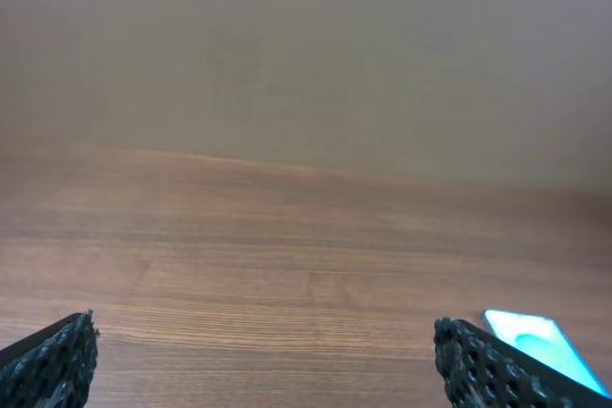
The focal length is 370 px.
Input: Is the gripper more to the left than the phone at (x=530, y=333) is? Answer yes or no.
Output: yes
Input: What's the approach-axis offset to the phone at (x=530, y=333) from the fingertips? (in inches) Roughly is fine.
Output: Close to 7 inches.
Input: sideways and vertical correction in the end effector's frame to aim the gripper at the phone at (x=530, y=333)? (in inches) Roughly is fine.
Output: Go 9 inches to the right and 7 inches down.
